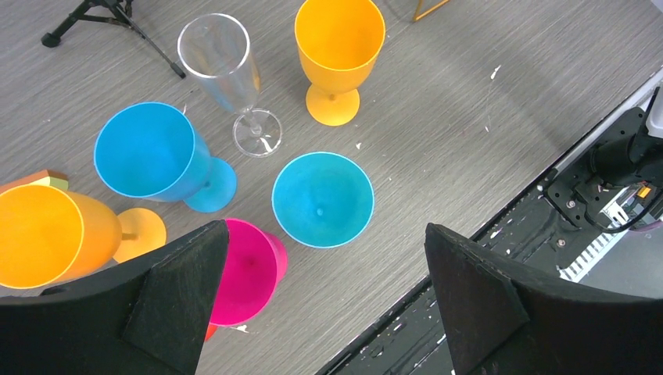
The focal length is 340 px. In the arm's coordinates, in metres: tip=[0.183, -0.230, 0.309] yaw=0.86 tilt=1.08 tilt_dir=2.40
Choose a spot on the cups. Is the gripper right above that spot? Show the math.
Cups: at (322, 199)
Going straight down, the gripper lands at: (318, 243)
Gap right in the image ~ 0.007 m
Gap up in the image ~ 0.053 m
Image right, in the arm's axes = (cos(yaw), sin(yaw)) = (cos(0.86), sin(0.86)) = (0.652, 0.758)
Image up, in the arm's axes = (-sin(yaw), cos(yaw)) = (-0.758, 0.652)
Move = gap right * image right + gap up * image up = 0.007 * (0.652, 0.758) + 0.053 * (-0.758, 0.652) = (-0.036, 0.040) m
New position = tip + move = (0.183, -0.230) + (-0.036, 0.040) = (0.147, -0.190) m
Length of the move = sqrt((-0.036)**2 + 0.040**2) = 0.054 m
Lined up (within 0.02 m)? 0.054 >= 0.02, so no
